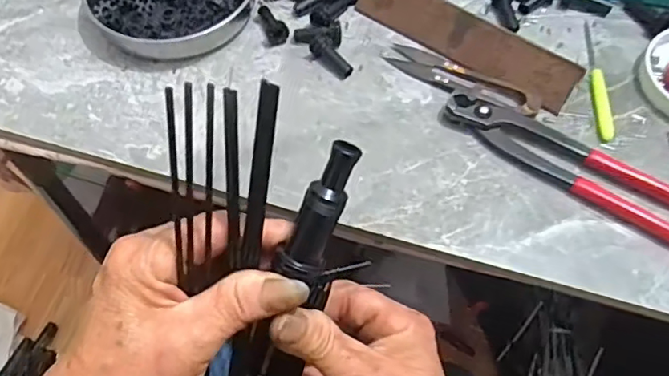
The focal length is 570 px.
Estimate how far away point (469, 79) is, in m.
0.417
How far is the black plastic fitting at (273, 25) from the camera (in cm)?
45.9
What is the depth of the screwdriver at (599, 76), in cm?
42.5
